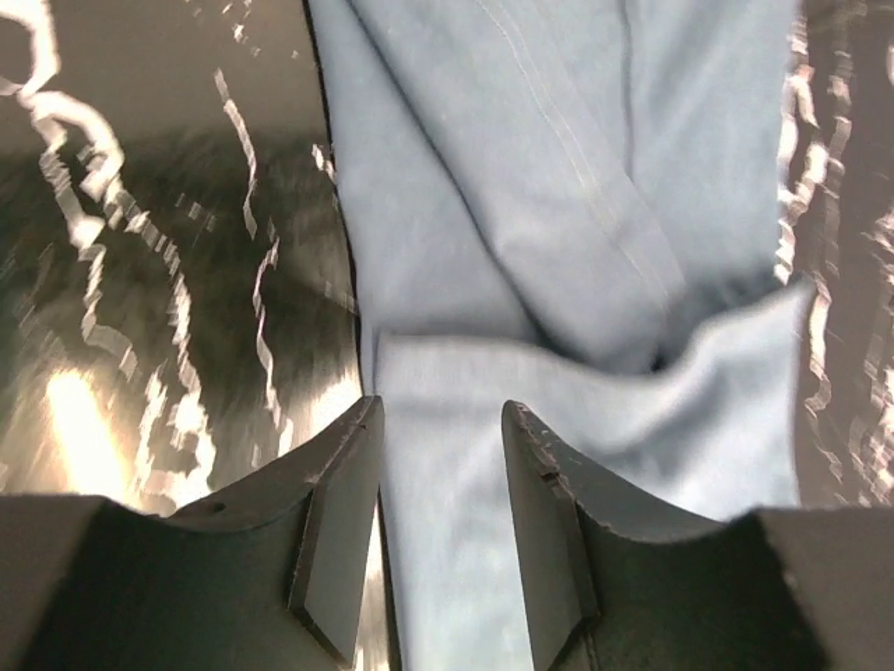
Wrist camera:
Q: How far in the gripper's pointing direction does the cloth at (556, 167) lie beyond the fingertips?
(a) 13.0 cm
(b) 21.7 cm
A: a
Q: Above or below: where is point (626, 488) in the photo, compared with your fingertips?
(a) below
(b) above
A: a
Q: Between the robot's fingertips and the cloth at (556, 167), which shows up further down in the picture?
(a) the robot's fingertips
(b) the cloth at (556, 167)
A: a
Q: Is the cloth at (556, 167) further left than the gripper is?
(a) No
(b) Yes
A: a
